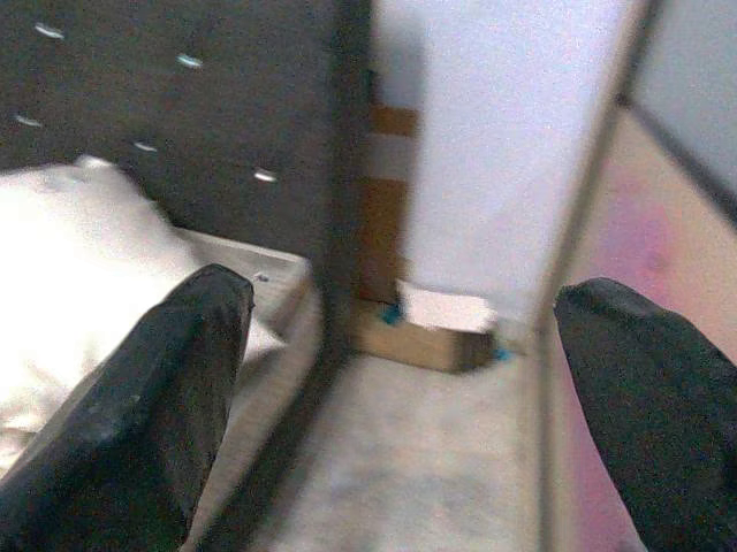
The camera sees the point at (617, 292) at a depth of 3.5 inches.
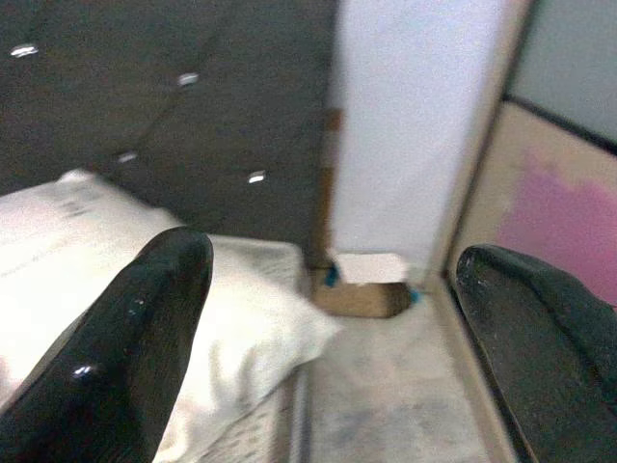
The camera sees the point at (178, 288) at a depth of 3.0 inches.
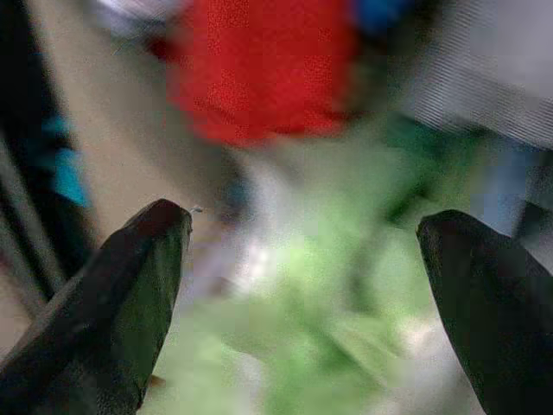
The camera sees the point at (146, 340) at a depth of 2.8 inches.
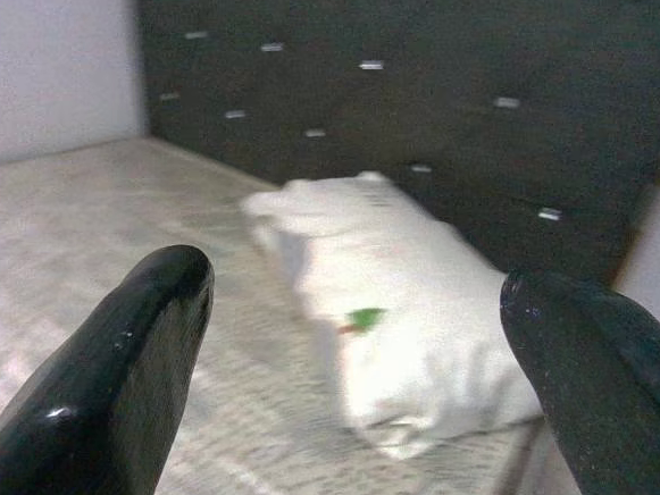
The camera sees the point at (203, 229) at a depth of 36.9 inches.
